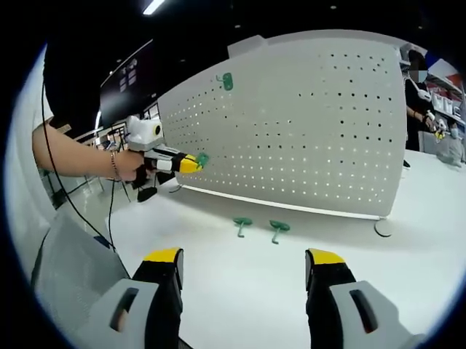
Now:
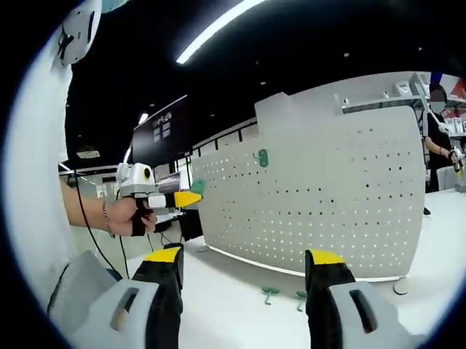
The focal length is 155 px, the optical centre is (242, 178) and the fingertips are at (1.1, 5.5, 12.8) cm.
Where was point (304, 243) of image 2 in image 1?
[276, 178]
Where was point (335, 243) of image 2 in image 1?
[308, 179]
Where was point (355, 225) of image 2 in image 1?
[329, 161]
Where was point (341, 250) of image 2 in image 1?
[315, 187]
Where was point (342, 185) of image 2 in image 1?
[313, 117]
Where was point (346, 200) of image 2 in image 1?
[319, 135]
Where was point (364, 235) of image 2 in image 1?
[339, 174]
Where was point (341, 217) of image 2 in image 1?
[313, 151]
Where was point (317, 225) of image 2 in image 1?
[289, 159]
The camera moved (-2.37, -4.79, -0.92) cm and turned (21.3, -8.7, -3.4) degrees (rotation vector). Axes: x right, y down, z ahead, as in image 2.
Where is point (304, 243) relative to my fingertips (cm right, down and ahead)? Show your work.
Match in image 1: (276, 178)
Lens distortion: too large to triangulate
Depth ≈ 32.0 cm
Right of the camera ≈ 14.7 cm
Down from the camera ≈ 15.2 cm
Offset = (right, down, depth) − fingertips = (14.7, 15.2, 32.0) − (1.1, 5.5, 12.8) = (13.6, 9.7, 19.2) cm
If I closed now, would that point be between the fingertips? no
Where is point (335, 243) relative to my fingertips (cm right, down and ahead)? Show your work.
Match in image 1: (308, 179)
Lens distortion: too large to triangulate
Depth ≈ 27.0 cm
Right of the camera ≈ 20.3 cm
Down from the camera ≈ 14.0 cm
Offset = (right, down, depth) − fingertips = (20.3, 14.0, 27.0) − (1.1, 5.5, 12.8) = (19.2, 8.5, 14.2) cm
If I closed now, would that point be between the fingertips? no
